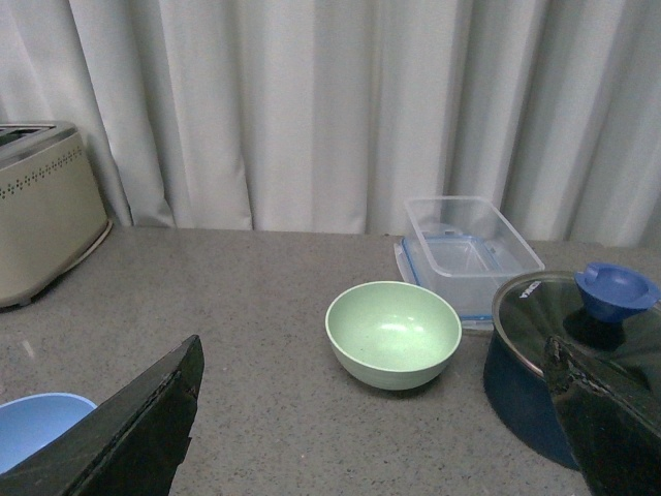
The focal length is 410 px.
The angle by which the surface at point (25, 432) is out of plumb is 27°.
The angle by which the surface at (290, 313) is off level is 0°.
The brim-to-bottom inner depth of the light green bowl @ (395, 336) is 53 mm.
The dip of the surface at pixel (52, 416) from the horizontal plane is 70°.
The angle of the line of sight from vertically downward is 61°.
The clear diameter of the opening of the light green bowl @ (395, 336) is 127 mm.
